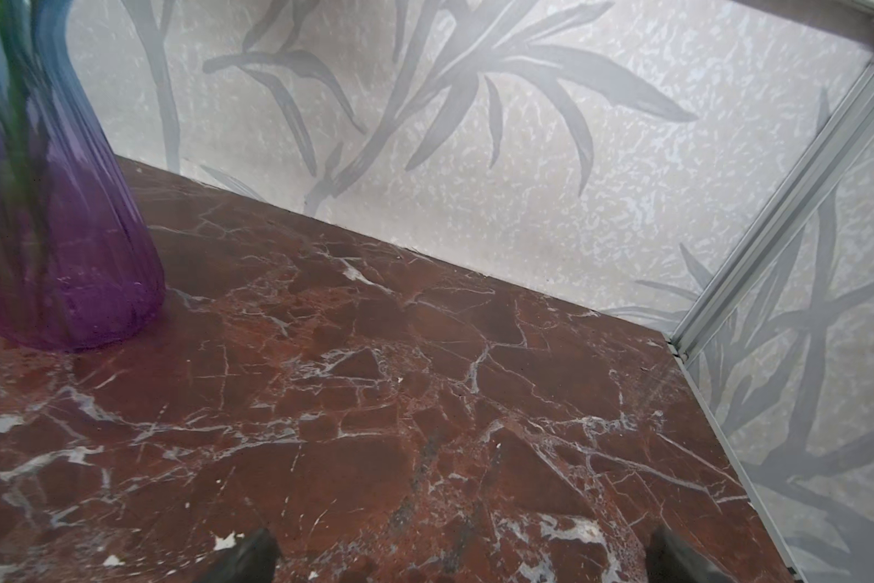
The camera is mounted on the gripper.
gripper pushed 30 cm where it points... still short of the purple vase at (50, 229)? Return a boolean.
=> false
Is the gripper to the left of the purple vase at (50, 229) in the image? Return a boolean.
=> false
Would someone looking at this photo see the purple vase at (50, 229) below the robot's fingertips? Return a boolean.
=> false
